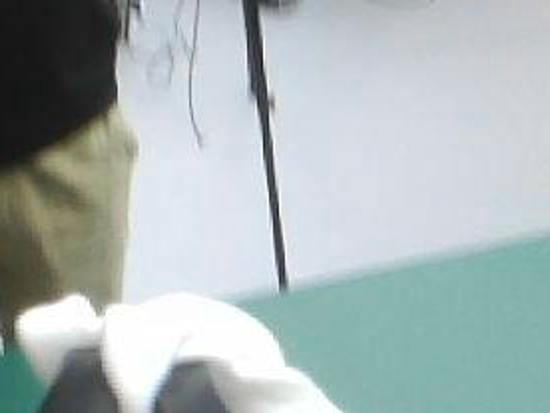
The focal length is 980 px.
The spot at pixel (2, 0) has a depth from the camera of 0.77 meters.
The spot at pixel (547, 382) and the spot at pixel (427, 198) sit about 1.60 meters from each other.
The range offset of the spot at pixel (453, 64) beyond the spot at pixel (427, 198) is 0.56 meters.
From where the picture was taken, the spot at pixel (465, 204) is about 2.39 meters away.
